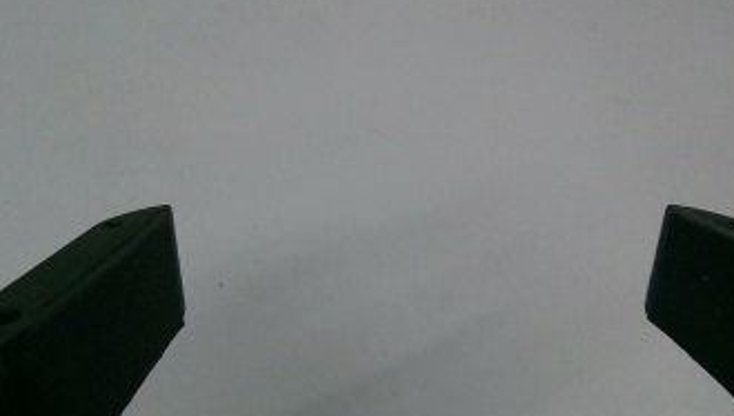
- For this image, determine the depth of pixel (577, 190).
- 22.4 cm.
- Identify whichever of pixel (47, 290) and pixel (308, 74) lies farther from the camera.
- Pixel (308, 74).
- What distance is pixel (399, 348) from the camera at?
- 17.7 cm.
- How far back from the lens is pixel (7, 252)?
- 17.8 cm.
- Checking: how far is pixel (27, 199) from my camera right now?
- 19.0 cm.
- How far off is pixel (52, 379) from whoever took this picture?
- 6.1 cm.
